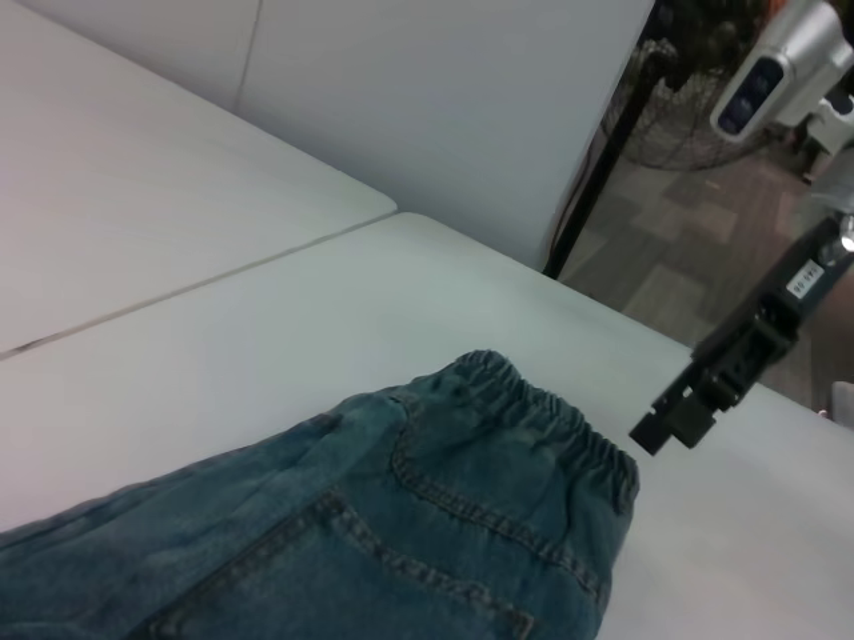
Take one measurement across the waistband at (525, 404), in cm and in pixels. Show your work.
Physical size ≈ 13.2 cm
Endpoints: (462, 357), (638, 489)
Size in pixels = √((638 - 462)² + (489 - 357)²) = 220 px
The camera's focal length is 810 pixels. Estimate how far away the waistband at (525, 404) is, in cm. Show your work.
Distance from the camera = focal length · physical size / size in pixels = 810 · 13.2 / 220 = 48.6 cm
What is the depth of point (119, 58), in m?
0.965
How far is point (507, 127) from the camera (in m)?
0.829
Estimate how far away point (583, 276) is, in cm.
275.9
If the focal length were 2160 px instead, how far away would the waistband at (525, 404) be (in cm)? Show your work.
Distance from the camera = focal length · physical size / size in pixels = 2160 · 13.2 / 220 = 129.6 cm
